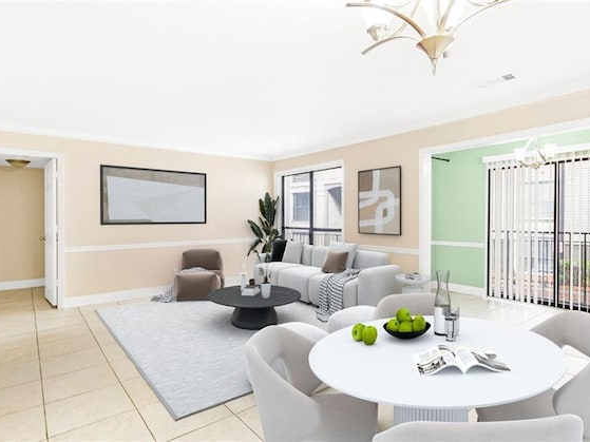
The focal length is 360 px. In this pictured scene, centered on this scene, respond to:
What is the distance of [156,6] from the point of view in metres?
2.21

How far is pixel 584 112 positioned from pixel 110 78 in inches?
174

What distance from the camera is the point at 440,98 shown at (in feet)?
12.5

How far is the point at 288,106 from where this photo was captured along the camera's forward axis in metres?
4.08

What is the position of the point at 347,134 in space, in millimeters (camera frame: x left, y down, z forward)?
(-821, -1338, 5526)

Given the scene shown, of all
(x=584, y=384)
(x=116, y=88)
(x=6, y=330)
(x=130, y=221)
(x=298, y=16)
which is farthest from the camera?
(x=130, y=221)

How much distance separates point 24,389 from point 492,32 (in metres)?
4.32

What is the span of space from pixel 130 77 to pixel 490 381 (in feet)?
11.6

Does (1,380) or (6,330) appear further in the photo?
(6,330)

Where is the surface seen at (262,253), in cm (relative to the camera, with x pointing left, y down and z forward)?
(64, 65, 718)

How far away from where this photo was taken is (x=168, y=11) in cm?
225

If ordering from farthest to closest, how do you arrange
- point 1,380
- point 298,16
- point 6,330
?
point 6,330 > point 1,380 > point 298,16

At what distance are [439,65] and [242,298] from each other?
3158 mm

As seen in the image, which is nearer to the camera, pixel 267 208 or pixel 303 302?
pixel 303 302

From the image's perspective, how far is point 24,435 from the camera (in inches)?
88.6

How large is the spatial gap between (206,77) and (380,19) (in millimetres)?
2053

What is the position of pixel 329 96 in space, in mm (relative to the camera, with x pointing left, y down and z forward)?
(-369, -1307, 3760)

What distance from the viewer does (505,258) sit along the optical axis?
540cm

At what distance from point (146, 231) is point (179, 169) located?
3.98 ft

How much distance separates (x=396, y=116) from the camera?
14.8ft

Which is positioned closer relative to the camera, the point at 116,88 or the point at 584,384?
the point at 584,384

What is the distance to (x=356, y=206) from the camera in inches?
226

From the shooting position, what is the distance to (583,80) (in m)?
3.21
